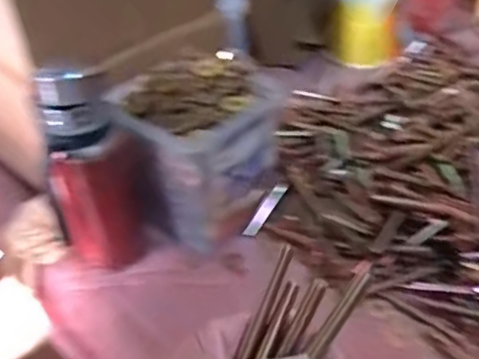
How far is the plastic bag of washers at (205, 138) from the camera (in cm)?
64.2
